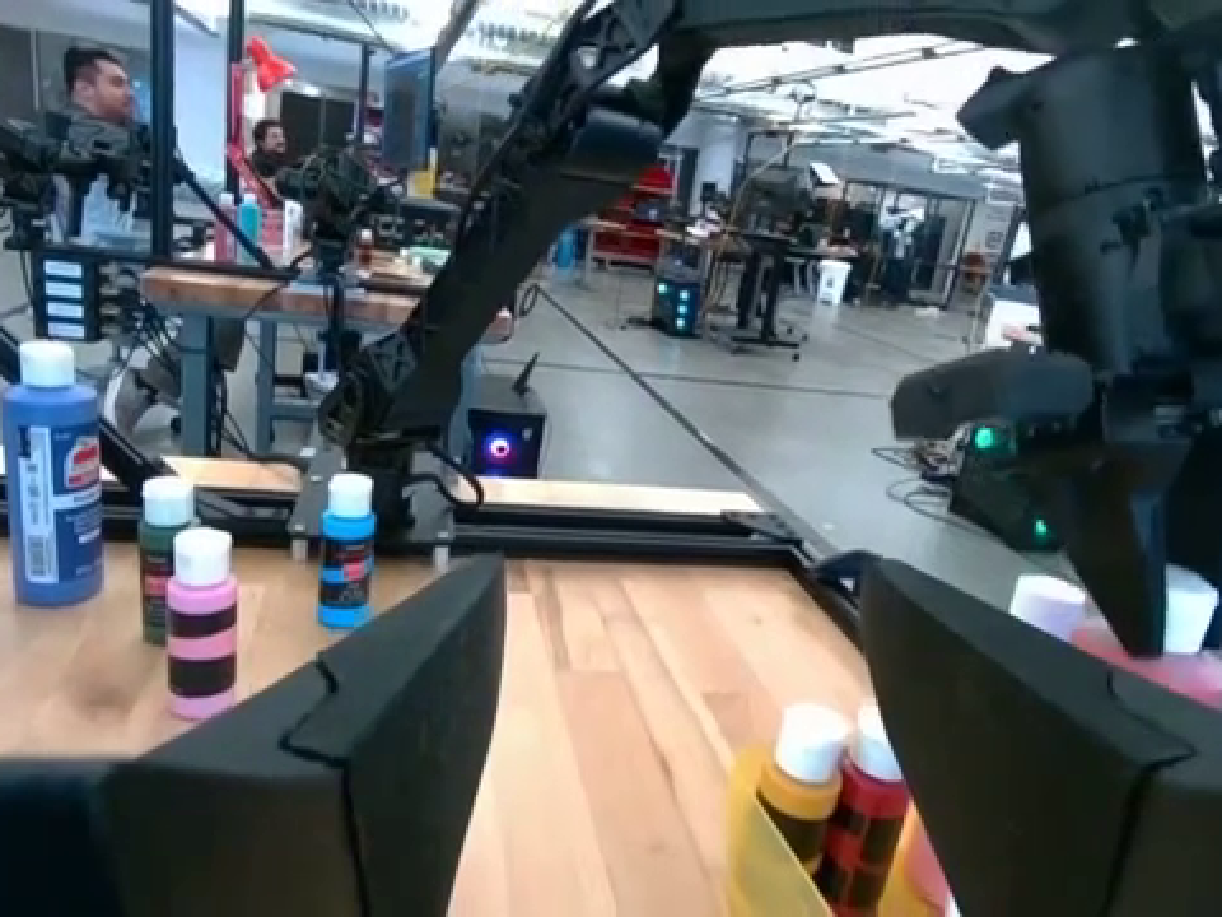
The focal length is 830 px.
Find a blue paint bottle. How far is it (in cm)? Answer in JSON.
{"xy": [49, 406], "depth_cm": 48.8}
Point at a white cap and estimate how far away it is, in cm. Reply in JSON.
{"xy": [813, 734], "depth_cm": 34.2}
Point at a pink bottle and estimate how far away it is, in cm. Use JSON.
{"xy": [202, 589], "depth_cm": 42.2}
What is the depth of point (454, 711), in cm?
8.2
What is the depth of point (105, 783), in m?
0.03
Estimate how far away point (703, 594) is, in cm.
67.7
